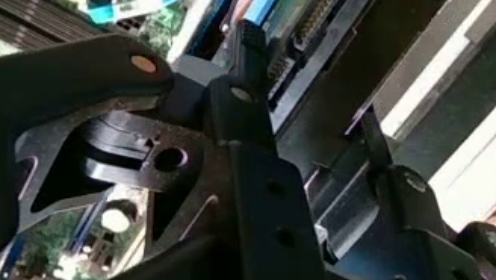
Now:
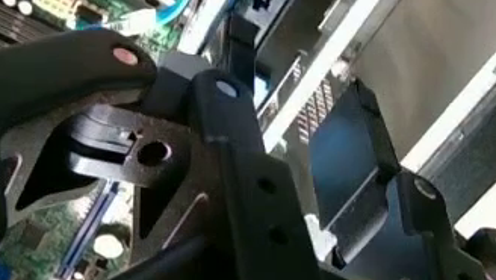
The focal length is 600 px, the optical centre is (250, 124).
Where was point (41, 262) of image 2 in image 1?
[51, 237]
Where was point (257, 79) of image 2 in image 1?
hidden
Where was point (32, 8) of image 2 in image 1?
out of view
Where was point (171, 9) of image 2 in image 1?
out of view
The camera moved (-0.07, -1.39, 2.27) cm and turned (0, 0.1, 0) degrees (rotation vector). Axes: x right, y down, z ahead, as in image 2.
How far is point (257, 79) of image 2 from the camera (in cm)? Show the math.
In image 1: hidden, so can't triangulate
Depth ≈ 19.0 cm
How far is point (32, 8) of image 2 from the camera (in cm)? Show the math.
In image 1: out of view, so can't triangulate
Depth ≈ 32.0 cm
